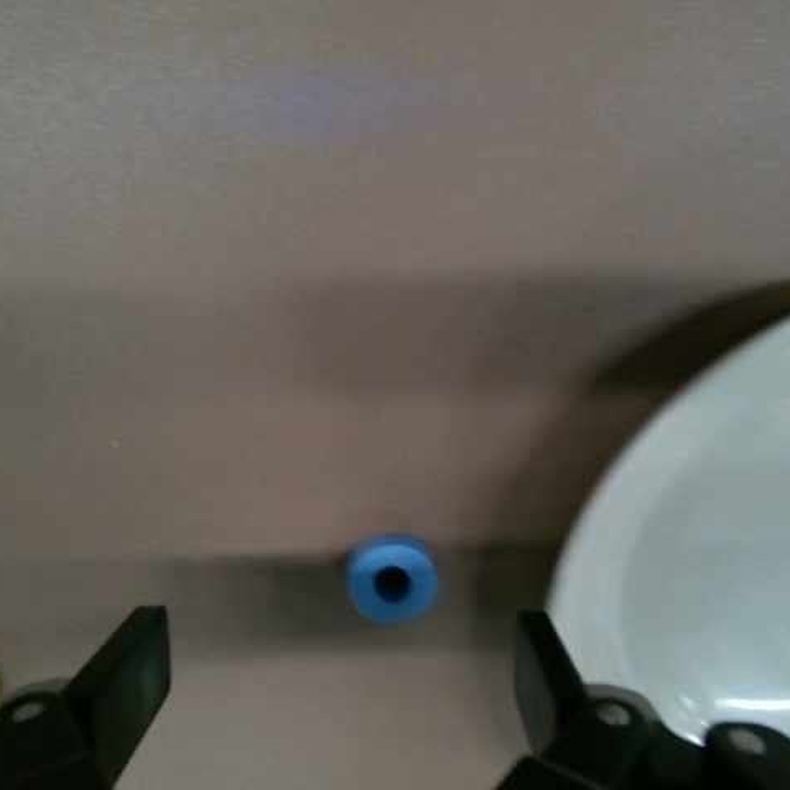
To center on the beige plate seen at (x=748, y=545), the arm must translate right.
The forward offset of the beige plate seen at (x=748, y=545) from the gripper's fingertips along the approach axis is 1.8 cm.
Measured in the wrist cam image, the beige plate seen at (x=748, y=545)'s vertical distance from the end effector's aim line is 1.5 cm up.
